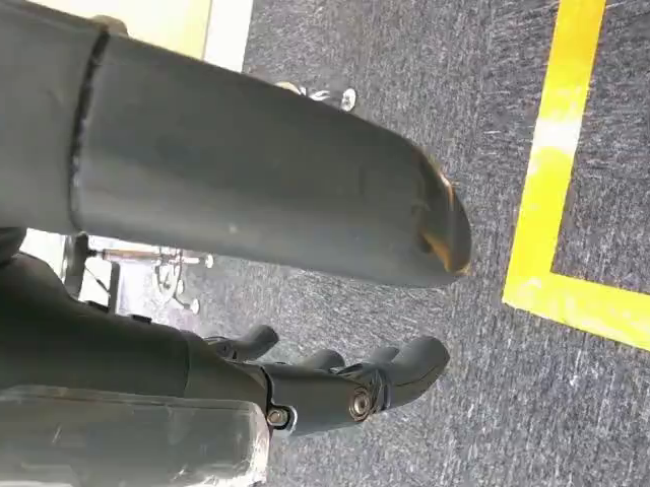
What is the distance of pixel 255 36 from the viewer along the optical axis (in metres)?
1.29

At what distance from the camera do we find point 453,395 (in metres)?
0.67

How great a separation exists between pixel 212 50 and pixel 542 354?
57.20 inches

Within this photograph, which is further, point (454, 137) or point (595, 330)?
point (454, 137)

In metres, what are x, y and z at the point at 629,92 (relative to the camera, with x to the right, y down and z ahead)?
(0.352, -0.175, 0.506)

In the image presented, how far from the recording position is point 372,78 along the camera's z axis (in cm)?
86.9

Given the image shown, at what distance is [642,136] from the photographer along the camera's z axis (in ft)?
1.61

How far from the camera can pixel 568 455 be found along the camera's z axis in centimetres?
52.8

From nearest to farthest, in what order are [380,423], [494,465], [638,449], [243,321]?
[638,449] → [494,465] → [380,423] → [243,321]

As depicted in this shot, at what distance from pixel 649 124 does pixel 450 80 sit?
12.17 inches

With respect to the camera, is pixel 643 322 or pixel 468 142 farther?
pixel 468 142

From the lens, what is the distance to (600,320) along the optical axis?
1.684 feet

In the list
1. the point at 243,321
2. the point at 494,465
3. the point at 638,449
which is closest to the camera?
the point at 638,449

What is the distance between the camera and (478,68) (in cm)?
67.3

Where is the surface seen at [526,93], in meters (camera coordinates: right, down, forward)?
(0.279, -0.208, 0.608)

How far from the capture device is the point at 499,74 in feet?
2.12

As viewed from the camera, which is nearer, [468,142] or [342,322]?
[468,142]

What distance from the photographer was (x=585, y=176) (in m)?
0.54

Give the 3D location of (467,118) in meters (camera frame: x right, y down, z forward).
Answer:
(0.222, -0.195, 0.685)

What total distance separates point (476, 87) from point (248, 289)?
785 mm

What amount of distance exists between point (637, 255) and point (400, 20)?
1.900ft

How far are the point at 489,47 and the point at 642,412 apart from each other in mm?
526

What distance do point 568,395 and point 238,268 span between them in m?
0.93
